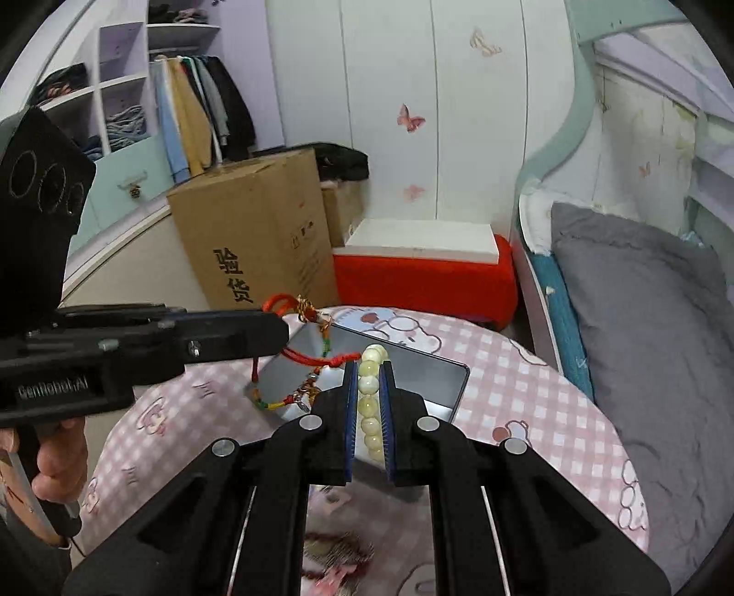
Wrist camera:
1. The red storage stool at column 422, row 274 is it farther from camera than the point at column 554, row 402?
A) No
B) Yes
B)
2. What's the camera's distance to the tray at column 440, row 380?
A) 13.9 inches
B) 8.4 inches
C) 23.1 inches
B)
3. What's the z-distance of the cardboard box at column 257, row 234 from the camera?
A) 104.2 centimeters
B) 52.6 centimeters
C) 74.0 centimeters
C)
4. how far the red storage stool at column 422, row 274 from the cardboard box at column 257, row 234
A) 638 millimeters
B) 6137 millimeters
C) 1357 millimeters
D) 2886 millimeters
A)
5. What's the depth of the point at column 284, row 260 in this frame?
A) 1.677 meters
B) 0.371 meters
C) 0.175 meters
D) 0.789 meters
D)
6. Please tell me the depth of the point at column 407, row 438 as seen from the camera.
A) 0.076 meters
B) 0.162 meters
A)
